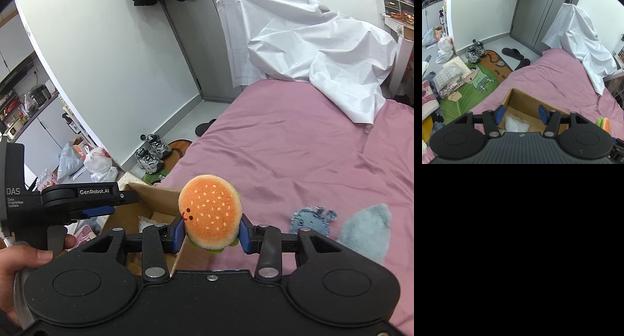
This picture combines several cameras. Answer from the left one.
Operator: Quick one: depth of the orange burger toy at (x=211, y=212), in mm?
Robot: I'd estimate 119 millimetres.
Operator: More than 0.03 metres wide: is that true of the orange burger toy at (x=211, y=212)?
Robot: Yes
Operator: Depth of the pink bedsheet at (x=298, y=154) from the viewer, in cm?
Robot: Around 34.2 centimetres.
